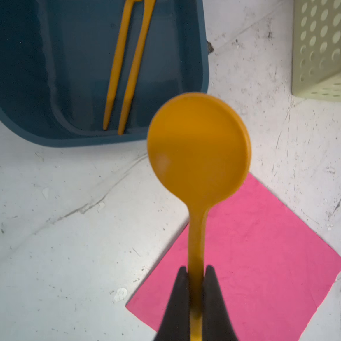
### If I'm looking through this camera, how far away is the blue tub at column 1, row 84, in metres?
Approximately 0.164 metres.

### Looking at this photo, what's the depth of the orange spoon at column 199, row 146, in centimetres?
Approximately 7.5 centimetres.

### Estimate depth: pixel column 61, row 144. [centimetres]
Approximately 15.8 centimetres.

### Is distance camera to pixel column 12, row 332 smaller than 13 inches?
Yes.

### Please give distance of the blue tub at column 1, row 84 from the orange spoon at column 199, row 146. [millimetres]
Approximately 170 millimetres.

